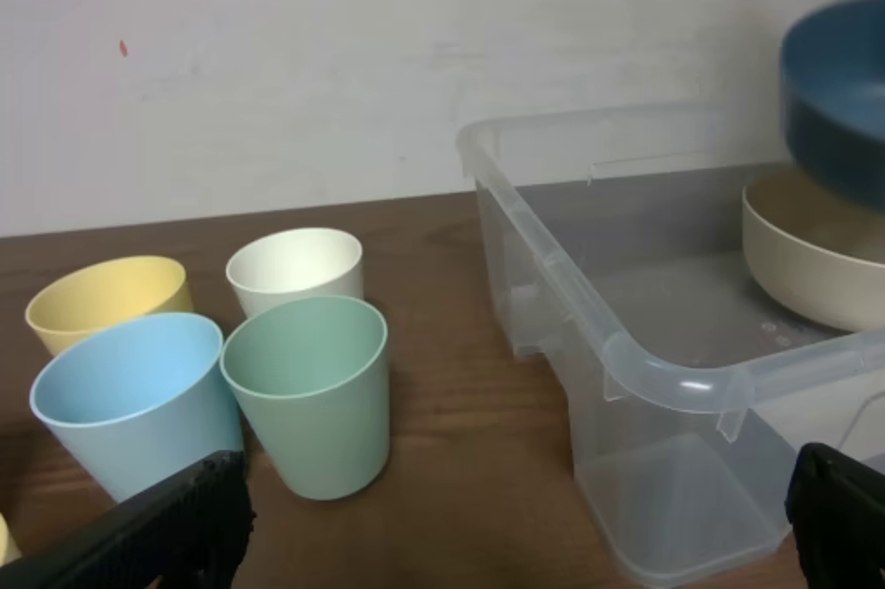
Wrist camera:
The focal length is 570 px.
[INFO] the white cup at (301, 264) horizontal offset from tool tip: left by 0.13 m
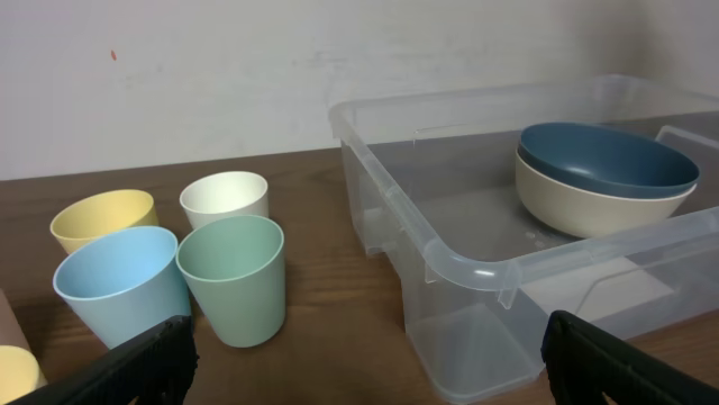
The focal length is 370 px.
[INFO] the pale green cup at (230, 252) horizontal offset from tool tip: left by 0.11 m
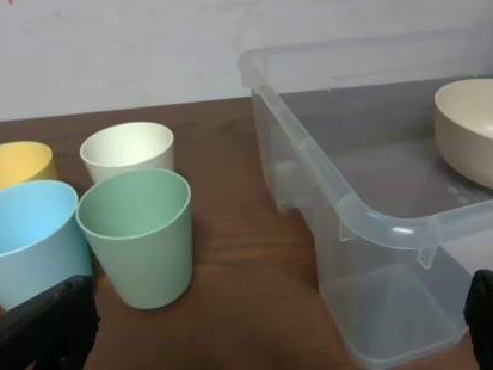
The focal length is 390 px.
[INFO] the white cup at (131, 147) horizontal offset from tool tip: left by 0.13 m
